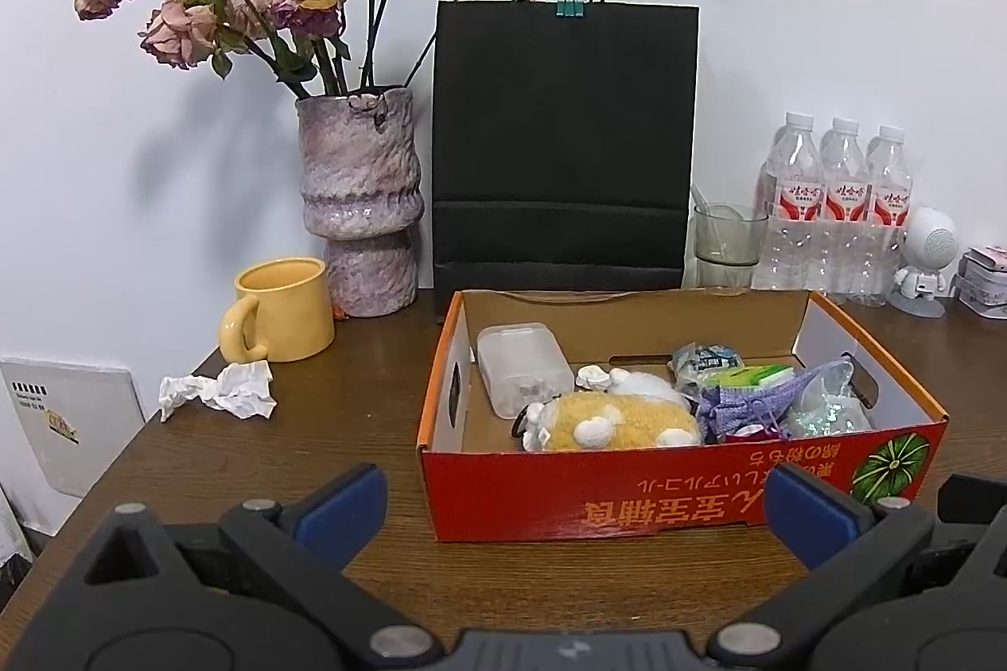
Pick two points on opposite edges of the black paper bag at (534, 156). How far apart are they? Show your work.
Physical size ≈ 25.1 cm
Endpoints: (432, 155), (690, 160)
Apparent size = sqrt((690 - 432)^2 + (160 - 155)^2) = 258 px
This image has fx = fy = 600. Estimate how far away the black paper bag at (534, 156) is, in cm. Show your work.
Depth = focal length * physical size / apparent size = 600 * 25.1 / 258 = 58.4 cm
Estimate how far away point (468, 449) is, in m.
0.419
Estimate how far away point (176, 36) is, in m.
0.370
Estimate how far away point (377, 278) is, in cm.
61.3
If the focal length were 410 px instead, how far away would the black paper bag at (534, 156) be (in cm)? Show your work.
Depth = focal length * physical size / apparent size = 410 * 25.1 / 258 = 39.9 cm
